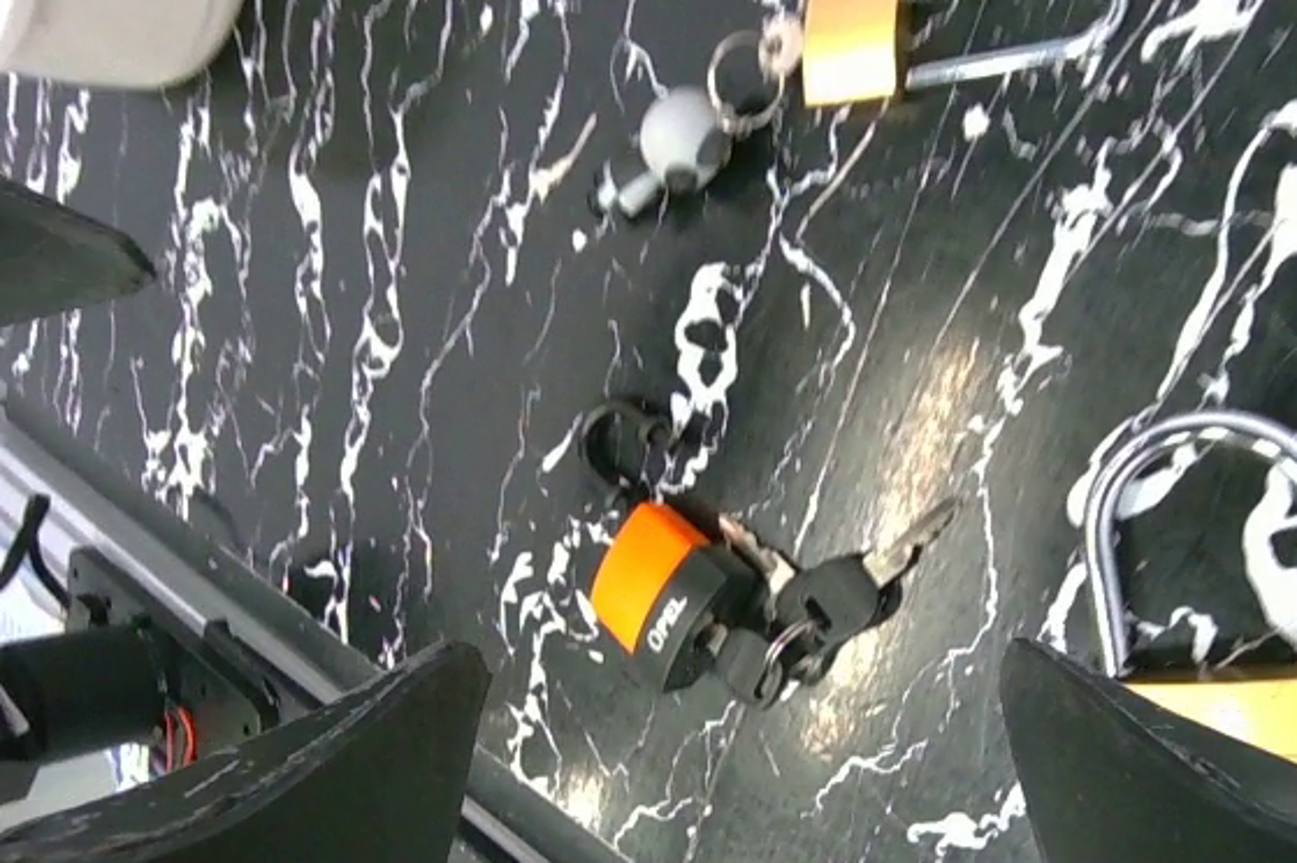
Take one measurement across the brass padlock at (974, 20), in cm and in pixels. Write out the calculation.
Real span ≈ 7.8 cm
Endpoints: (804, 42), (1126, 2)
Span in pixels = √((1126 − 804)² + (42 − 2)²) = 324 px
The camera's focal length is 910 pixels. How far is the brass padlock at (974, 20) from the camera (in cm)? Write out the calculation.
Depth = focal length × real span / span in pixels = 910 × 7.8 / 324 = 21.9 cm
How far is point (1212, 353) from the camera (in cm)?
20.7
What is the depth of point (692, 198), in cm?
27.7
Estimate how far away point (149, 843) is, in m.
0.07
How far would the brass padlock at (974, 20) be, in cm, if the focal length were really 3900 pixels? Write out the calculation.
Depth = focal length × real span / span in pixels = 3900 × 7.8 / 324 = 93.9 cm
